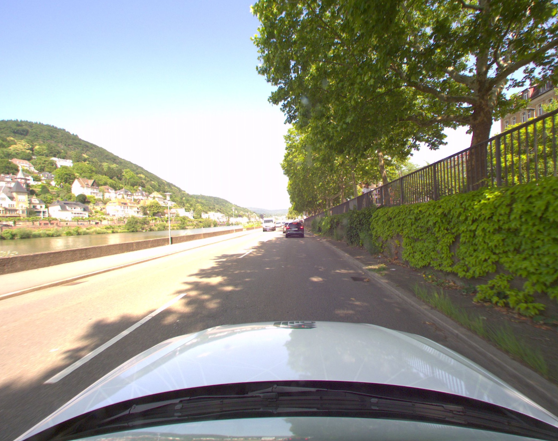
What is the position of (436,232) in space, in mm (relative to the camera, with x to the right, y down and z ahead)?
(3568, 261, 5666)

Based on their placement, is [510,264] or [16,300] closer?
[510,264]

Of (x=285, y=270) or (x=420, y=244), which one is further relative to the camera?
(x=285, y=270)

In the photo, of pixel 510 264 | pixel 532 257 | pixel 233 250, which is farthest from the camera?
pixel 233 250

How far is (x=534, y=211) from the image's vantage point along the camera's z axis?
3.19 metres

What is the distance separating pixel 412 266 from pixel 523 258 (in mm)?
3788

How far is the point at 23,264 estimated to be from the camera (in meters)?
9.86

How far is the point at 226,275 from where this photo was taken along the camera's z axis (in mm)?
7584

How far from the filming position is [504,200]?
3.91 m

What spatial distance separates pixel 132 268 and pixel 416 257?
10.1 meters

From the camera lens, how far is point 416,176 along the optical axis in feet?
23.5

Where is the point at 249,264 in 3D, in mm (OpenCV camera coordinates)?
(-1040, 1590, 9398)

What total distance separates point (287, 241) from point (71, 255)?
13.2 meters

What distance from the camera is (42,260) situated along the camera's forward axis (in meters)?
10.6

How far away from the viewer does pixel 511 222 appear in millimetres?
3559

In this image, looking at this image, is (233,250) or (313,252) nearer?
(313,252)

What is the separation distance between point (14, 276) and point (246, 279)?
25.7 ft

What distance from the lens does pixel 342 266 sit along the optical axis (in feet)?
28.8

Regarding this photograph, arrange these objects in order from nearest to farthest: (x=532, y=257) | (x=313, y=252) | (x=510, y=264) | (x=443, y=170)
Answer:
1. (x=532, y=257)
2. (x=510, y=264)
3. (x=443, y=170)
4. (x=313, y=252)

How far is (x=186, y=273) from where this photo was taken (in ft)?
27.4

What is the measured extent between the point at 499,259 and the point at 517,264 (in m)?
0.49

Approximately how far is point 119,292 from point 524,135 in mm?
8432

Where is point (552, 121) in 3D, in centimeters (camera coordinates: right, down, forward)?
(367, -131, 330)
